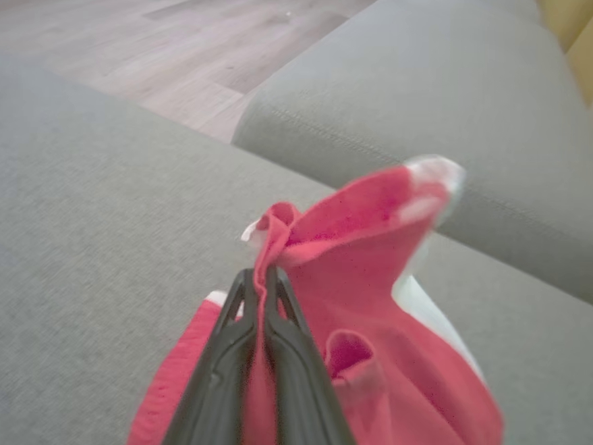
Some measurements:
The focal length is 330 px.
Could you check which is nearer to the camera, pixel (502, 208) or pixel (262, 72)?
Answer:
Pixel (502, 208).
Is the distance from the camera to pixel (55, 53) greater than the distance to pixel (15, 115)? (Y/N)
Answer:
Y.
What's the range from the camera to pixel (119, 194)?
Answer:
0.239 metres.
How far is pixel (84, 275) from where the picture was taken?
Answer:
0.184 metres.
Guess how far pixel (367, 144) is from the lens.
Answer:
0.461 metres.
